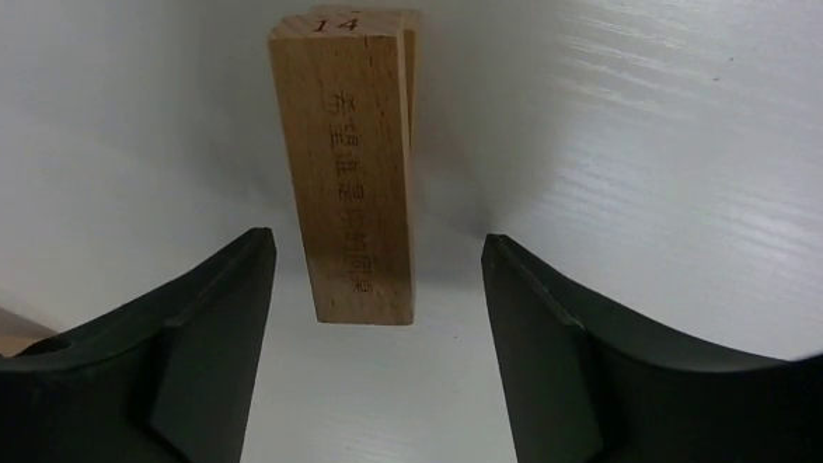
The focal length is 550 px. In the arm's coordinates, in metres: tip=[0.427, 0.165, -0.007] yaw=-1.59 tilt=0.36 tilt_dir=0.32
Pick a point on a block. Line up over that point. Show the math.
Block: at (338, 65)
Spot straight below the gripper: (374, 244)
Error right in the image ~ -0.004 m
Error up in the image ~ 0.058 m
Image right, in the arm's axes = (cos(yaw), sin(yaw)) = (cos(-1.59), sin(-1.59)) = (-0.019, -1.000)
Image up, in the arm's axes = (-sin(yaw), cos(yaw)) = (1.000, -0.019)
Move = error right * image right + error up * image up = -0.004 * (-0.019, -1.000) + 0.058 * (1.000, -0.019) = (0.058, 0.003) m
Goal = tip + move = (0.427, 0.165) + (0.058, 0.003) = (0.485, 0.168) m
Distance to move = sqrt(0.058**2 + 0.003**2) = 0.058 m
Already lined up (within 0.02 m)? 0.058 >= 0.02, so no
